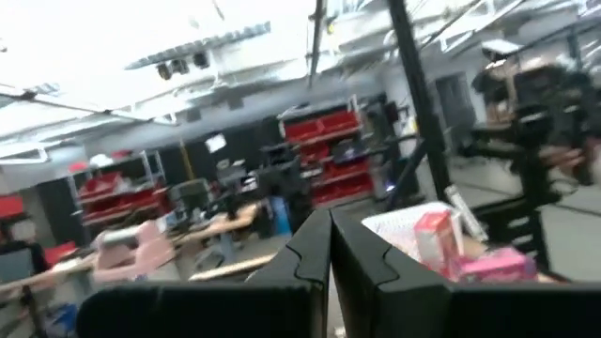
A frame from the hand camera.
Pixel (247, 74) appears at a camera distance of 4458 mm.
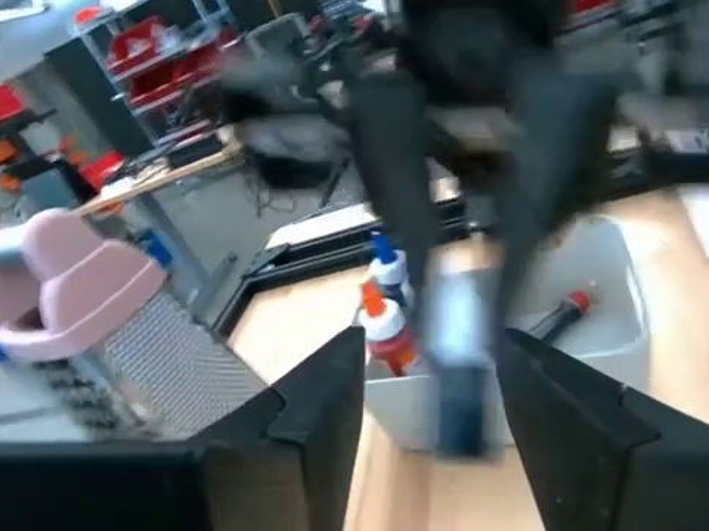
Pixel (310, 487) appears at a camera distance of 64 mm.
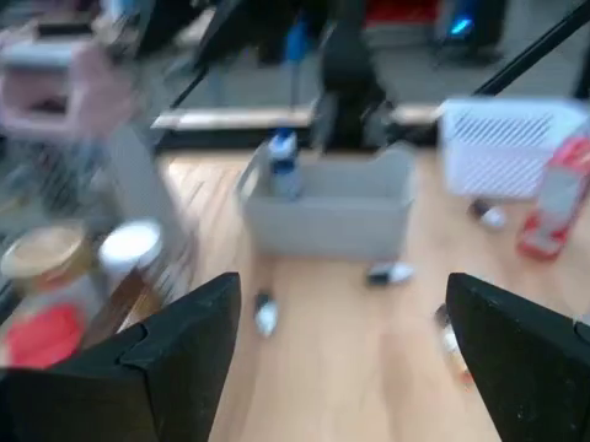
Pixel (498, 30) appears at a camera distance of 3409 mm.
